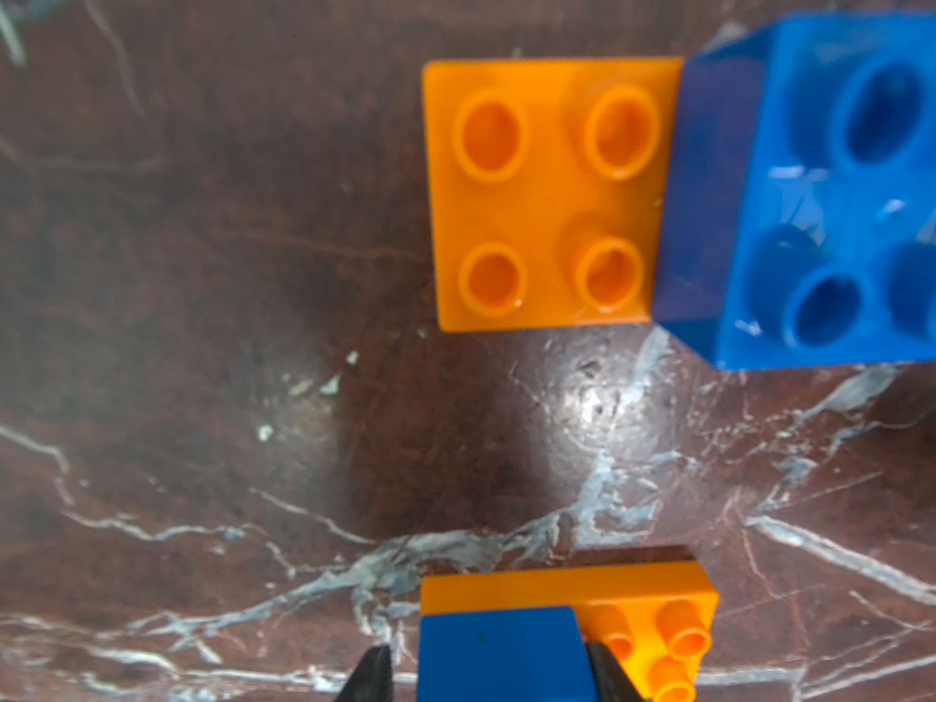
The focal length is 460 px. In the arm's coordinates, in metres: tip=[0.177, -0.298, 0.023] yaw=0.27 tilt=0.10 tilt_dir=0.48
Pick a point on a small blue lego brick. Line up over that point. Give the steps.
Small blue lego brick: pixel (505, 683)
Spot straight below the gripper: (482, 664)
Gap right in the picture ≈ 0.003 m
Gap up in the picture ≈ 0.011 m (measured in the arm's xy plane; from this camera angle, the point appears below the landing spot)
Picture right, in the arm's axes = (cos(yaw), sin(yaw)) = (cos(0.27), sin(0.27)) = (0.964, 0.267)
Picture up, in the arm's axes = (-sin(yaw), cos(yaw)) = (-0.267, 0.964)
Move = gap right · picture right + gap up · picture up = 0.003 · (0.964, 0.267) + 0.011 · (-0.267, 0.964) = (0.000, 0.011) m
Target = tip + move = (0.177, -0.298) + (0.000, 0.011) = (0.177, -0.287) m
Length of the move = √(0.000² + 0.011²) = 0.011 m
Already lined up (within 0.02 m)? 0.011 < 0.02, so yes
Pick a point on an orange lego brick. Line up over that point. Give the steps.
Orange lego brick: pixel (546, 136)
Spot straight below the gripper: (482, 664)
Gap right in the picture ≈ 0.008 m
Gap up in the picture ≈ 0.090 m
Picture right, in the arm's axes = (cos(yaw), sin(yaw)) = (cos(0.27), sin(0.27)) = (0.964, 0.267)
Picture up, in the arm's axes = (-sin(yaw), cos(yaw)) = (-0.267, 0.964)
Move = gap right · picture right + gap up · picture up = 0.008 · (0.964, 0.267) + 0.090 · (-0.267, 0.964) = (-0.016, 0.089) m
Target = tip + move = (0.177, -0.298) + (-0.016, 0.089) = (0.161, -0.209) m
Length of the move = √((-0.016)² + 0.089²) = 0.090 m
Already lined up (within 0.02 m)? 0.090 ≥ 0.02, so no
